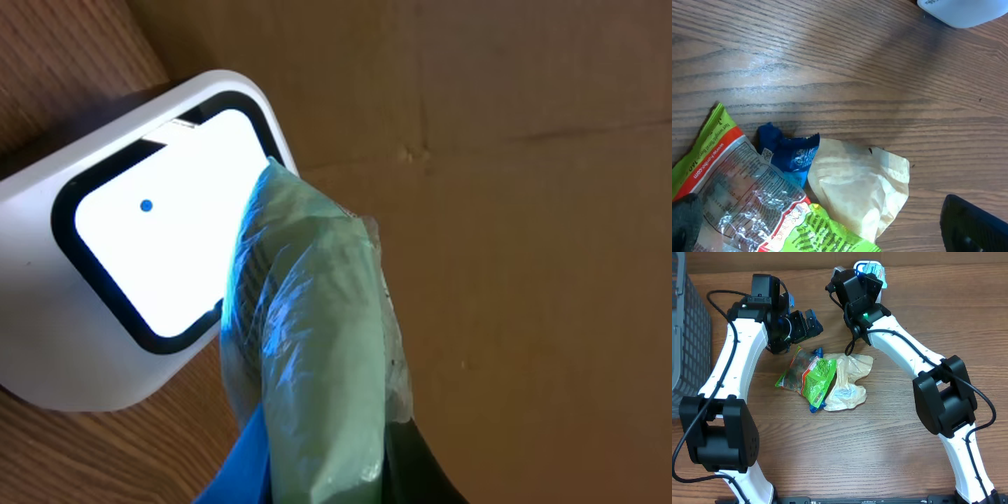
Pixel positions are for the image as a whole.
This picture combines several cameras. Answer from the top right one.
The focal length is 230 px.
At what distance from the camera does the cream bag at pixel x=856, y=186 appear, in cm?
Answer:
Somewhere near 20.7 cm.
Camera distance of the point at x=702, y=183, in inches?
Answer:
Maybe 5.9 in.
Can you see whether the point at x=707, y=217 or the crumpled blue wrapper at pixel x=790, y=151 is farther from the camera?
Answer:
The crumpled blue wrapper at pixel x=790, y=151 is farther.
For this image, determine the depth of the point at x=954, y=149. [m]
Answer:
Maybe 0.340 m.
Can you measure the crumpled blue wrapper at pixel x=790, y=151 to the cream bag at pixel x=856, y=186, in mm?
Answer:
~70 mm
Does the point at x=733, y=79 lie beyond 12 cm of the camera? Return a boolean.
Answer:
True
